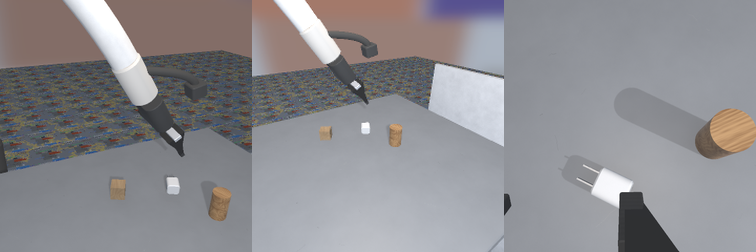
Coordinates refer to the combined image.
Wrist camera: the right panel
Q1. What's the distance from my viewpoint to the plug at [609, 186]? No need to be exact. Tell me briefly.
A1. Depth: 19 cm.

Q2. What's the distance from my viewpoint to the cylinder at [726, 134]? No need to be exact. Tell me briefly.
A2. Depth: 16 cm.

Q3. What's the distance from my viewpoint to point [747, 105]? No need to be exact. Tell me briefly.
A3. Depth: 22 cm.

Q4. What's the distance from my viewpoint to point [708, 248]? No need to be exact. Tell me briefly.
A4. Depth: 19 cm.

